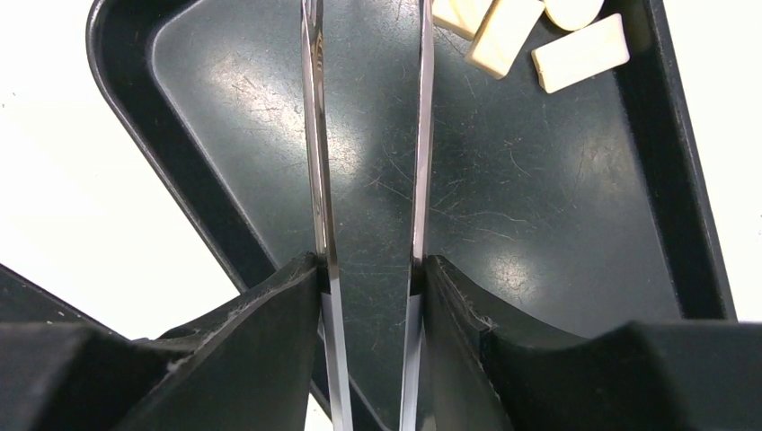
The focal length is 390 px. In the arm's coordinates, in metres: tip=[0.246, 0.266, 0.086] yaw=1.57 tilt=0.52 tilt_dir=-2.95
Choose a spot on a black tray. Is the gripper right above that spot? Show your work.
Black tray: pixel (572, 224)
Spot straight below the gripper: (386, 198)
Error right in the image ≈ 0.104 m
Error up in the image ≈ -0.011 m
Image right, in the arm's axes = (cos(yaw), sin(yaw)) = (cos(1.57), sin(1.57)) = (0.001, 1.000)
Image up, in the arm's axes = (-sin(yaw), cos(yaw)) = (-1.000, 0.001)
Move = error right × image right + error up × image up = 0.104 × (0.001, 1.000) + (-0.011) × (-1.000, 0.001) = (0.011, 0.104) m
Goal = tip + move = (0.246, 0.266) + (0.011, 0.104) = (0.257, 0.370) m
Distance to move = √(0.011² + 0.104²) = 0.105 m
Lined up (within 0.02 m)? 0.105 ≥ 0.02, so no
